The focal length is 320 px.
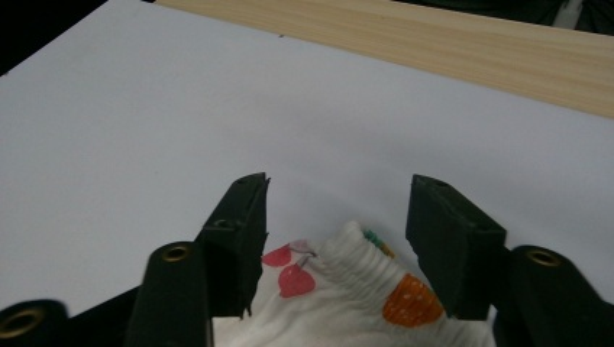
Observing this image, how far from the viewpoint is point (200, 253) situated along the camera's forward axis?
0.220 feet

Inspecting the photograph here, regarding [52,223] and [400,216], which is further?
[52,223]

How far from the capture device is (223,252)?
0.070 meters

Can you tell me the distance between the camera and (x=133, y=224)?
6.26 inches

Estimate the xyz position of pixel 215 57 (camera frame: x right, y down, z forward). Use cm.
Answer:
(-6.5, -8.5, 22.5)

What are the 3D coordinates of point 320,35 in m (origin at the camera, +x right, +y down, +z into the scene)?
(0.012, -0.113, 0.253)

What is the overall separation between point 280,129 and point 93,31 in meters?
0.229

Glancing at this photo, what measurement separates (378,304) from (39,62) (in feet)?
1.076

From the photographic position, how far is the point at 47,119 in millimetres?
221

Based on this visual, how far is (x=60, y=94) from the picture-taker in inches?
9.24

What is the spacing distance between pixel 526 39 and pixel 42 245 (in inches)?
12.50

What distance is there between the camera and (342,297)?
11.1 cm

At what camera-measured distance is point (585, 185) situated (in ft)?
0.424

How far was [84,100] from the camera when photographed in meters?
0.225

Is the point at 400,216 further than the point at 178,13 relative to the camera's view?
No

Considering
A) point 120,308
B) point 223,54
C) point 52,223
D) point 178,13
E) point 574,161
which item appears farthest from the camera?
point 178,13

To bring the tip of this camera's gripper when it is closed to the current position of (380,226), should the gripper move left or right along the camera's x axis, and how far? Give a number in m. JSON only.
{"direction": "right", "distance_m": 0.023}

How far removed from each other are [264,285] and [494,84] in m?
0.184

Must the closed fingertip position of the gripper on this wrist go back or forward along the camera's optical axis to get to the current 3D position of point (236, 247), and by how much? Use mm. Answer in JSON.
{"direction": "back", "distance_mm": 43}

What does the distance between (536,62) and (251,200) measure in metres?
0.213

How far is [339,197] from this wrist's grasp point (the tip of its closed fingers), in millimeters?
35

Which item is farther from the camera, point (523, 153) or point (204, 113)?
point (204, 113)

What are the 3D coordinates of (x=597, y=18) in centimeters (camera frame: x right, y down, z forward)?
(97.0, -52.2, 104.5)

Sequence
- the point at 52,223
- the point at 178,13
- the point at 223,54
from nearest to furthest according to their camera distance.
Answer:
the point at 52,223 < the point at 223,54 < the point at 178,13

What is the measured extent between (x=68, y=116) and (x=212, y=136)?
11.9 centimetres

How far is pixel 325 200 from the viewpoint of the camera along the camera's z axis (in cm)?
14.7

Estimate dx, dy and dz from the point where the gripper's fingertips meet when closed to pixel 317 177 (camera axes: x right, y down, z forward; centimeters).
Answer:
(-0.3, -0.7, 4.3)
